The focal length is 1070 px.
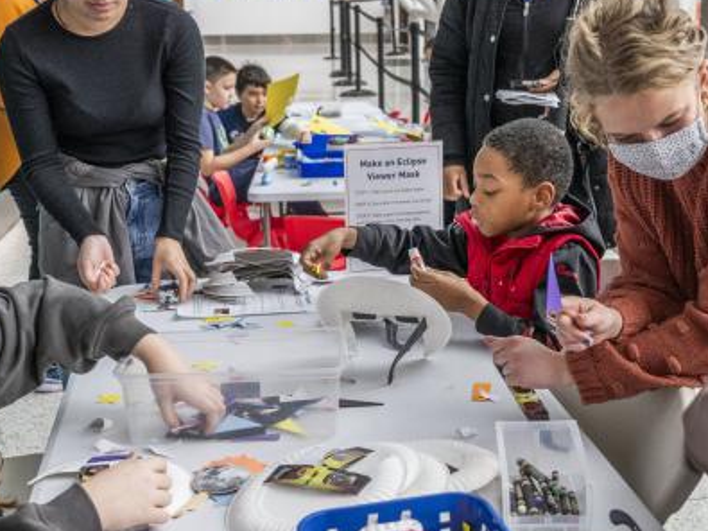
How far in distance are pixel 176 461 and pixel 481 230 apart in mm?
1078

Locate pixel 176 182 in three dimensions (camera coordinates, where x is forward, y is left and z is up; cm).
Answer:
(260, 42, 20)

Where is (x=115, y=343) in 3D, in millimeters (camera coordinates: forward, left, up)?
(1784, 387, -129)

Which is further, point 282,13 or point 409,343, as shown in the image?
point 282,13

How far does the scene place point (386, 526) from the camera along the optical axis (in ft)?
3.86

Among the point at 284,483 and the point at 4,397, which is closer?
the point at 284,483

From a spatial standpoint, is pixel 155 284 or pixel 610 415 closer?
pixel 610 415

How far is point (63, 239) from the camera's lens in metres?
2.75

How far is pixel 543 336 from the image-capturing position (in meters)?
2.09

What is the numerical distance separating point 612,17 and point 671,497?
687 millimetres

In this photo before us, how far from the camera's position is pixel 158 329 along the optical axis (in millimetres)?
2141

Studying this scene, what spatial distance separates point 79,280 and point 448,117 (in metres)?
1.53

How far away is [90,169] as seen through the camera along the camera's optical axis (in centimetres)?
263

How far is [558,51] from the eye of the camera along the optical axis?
10.9 feet

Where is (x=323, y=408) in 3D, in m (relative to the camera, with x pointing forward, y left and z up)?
(1.60, 0.04, -0.21)

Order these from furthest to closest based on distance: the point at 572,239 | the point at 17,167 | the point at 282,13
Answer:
the point at 282,13 > the point at 17,167 > the point at 572,239

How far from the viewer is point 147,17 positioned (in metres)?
2.60

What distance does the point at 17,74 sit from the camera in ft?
8.26

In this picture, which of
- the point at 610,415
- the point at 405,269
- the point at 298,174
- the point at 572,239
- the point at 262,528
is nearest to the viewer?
the point at 262,528

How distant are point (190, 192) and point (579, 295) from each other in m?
0.99

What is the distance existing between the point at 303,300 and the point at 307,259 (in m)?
0.15

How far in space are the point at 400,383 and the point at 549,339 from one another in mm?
411

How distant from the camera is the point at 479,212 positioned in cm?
235
